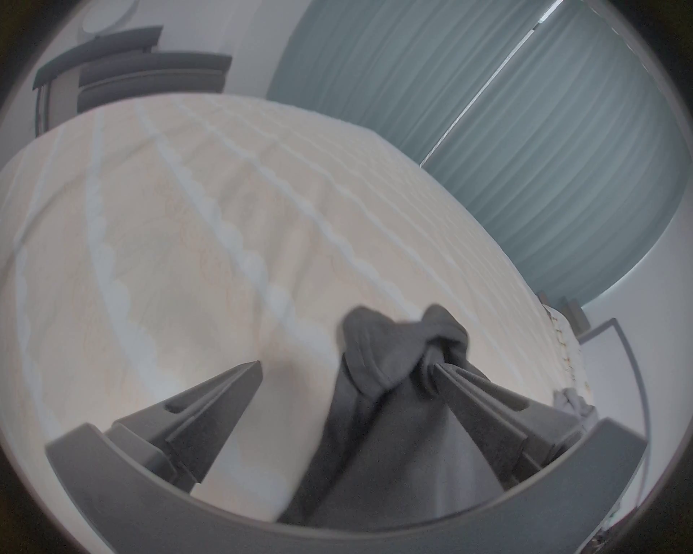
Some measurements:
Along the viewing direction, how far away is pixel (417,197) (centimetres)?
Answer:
37.4
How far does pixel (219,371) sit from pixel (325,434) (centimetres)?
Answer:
5.6
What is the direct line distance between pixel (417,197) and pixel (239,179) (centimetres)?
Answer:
35.3
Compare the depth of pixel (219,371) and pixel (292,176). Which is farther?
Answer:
pixel (292,176)
